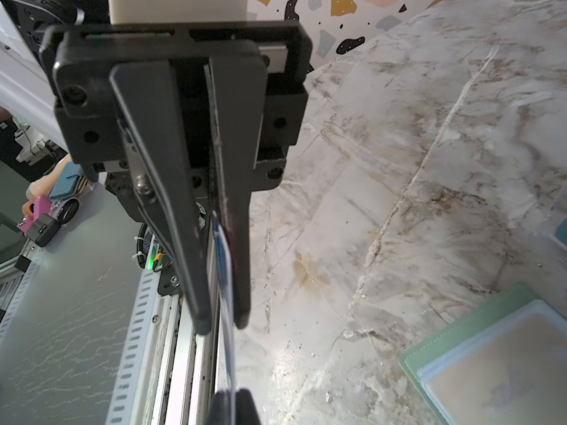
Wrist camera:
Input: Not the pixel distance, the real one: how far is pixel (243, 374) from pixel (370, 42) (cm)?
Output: approximately 49.4 cm
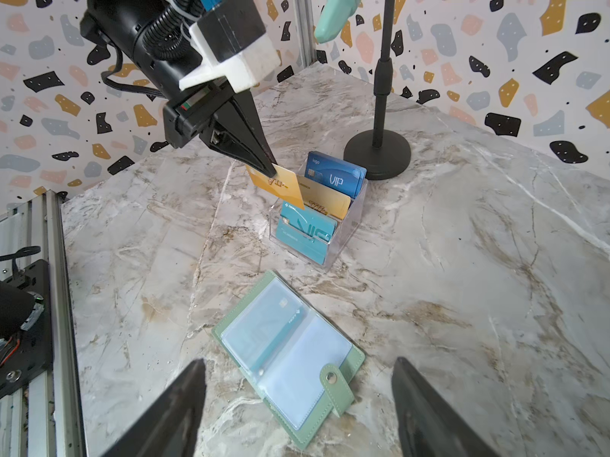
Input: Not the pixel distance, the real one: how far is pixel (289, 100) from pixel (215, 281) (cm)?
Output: approximately 44.9 cm
